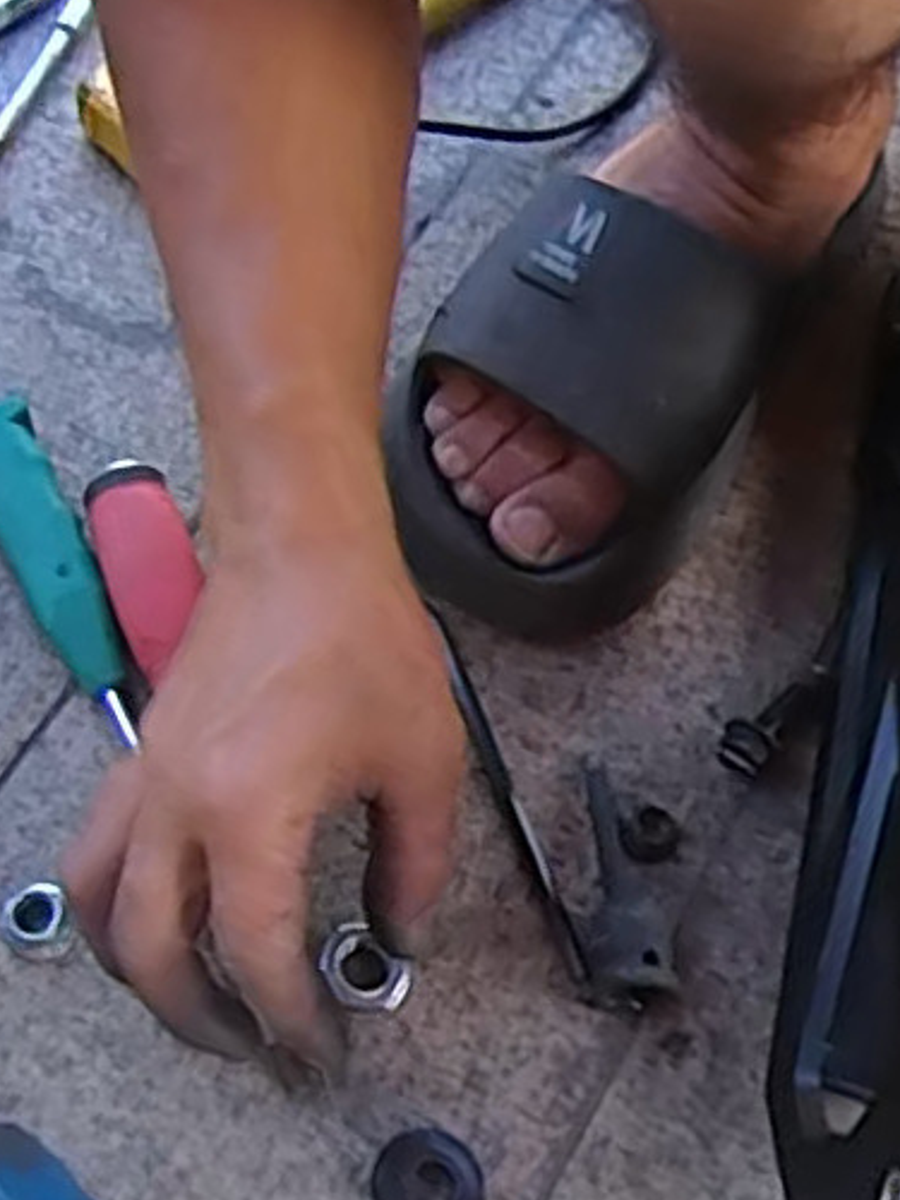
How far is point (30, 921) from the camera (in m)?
0.408
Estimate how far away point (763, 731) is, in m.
0.431
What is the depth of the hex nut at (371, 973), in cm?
40.0
